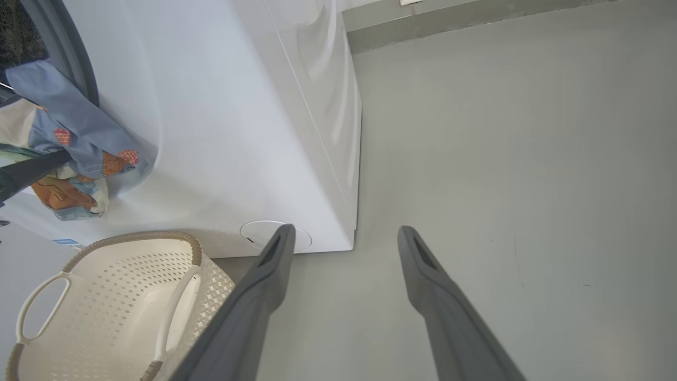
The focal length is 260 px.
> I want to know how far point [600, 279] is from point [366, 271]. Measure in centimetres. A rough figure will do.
around 29 cm
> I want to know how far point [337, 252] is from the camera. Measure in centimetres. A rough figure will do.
around 42 cm
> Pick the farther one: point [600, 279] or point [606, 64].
point [606, 64]
